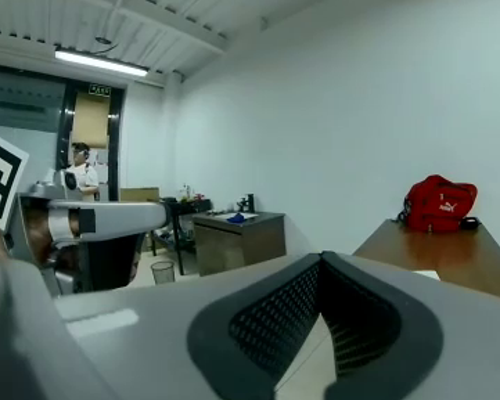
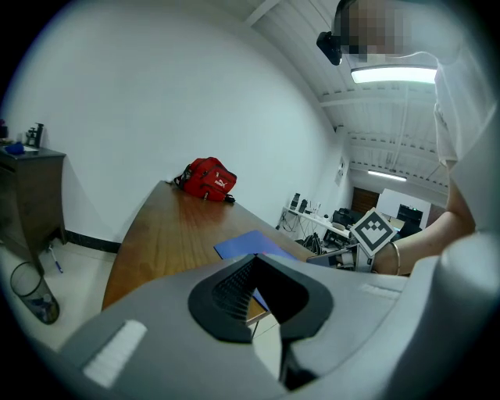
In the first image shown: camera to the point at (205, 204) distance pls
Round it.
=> Estimated at 2.7 m.
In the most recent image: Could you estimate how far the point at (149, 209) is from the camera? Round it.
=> Looks like 0.3 m.
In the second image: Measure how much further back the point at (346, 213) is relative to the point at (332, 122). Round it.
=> The point at (346, 213) sits 0.6 m further back.
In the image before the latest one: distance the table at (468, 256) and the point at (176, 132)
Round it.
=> Estimated: 3.8 m.
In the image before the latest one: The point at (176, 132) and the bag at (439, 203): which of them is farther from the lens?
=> That's the point at (176, 132).
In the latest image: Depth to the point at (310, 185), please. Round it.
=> Looks like 2.0 m.
